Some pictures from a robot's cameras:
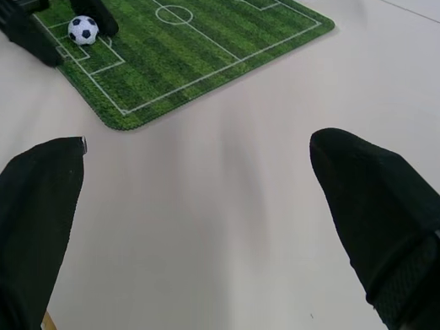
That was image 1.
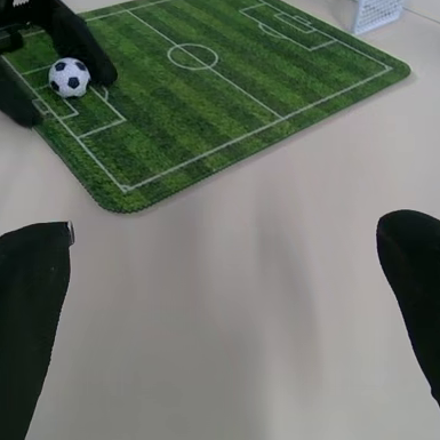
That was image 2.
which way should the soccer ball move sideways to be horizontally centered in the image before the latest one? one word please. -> Right
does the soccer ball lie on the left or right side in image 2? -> Left
